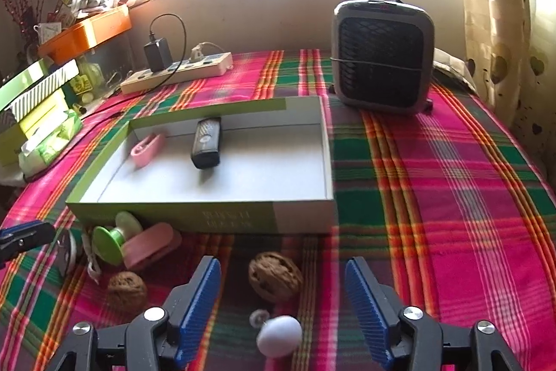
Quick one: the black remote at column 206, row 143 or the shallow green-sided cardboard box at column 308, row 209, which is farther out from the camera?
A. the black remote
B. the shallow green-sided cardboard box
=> A. the black remote
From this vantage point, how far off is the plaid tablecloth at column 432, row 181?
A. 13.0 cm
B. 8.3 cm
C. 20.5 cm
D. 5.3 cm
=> C. 20.5 cm
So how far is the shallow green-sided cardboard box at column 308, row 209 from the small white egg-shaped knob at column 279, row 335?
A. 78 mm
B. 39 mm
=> A. 78 mm
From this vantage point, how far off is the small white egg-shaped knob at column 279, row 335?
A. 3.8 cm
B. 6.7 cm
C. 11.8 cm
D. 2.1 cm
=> C. 11.8 cm
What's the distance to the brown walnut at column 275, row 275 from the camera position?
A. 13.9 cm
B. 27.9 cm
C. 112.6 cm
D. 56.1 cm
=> A. 13.9 cm
